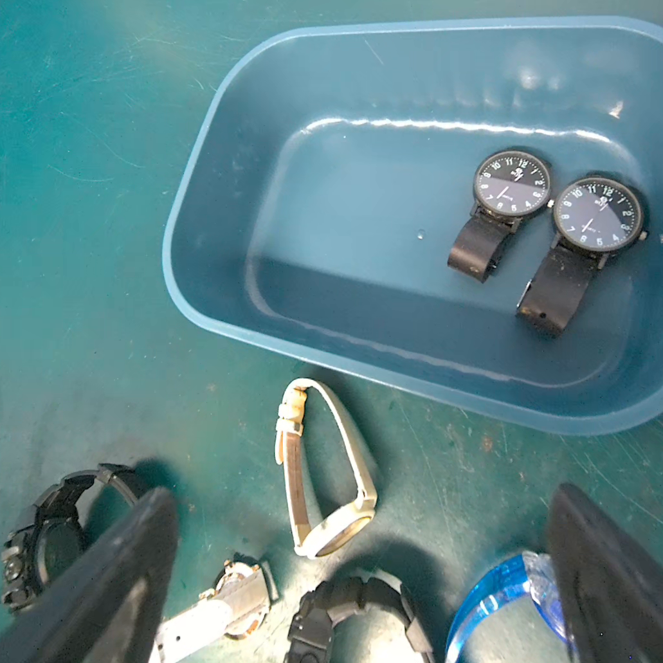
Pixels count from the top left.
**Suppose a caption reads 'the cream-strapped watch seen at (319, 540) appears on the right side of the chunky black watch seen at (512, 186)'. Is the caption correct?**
No.

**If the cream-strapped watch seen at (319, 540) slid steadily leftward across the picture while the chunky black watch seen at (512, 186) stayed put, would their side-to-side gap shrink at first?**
No.

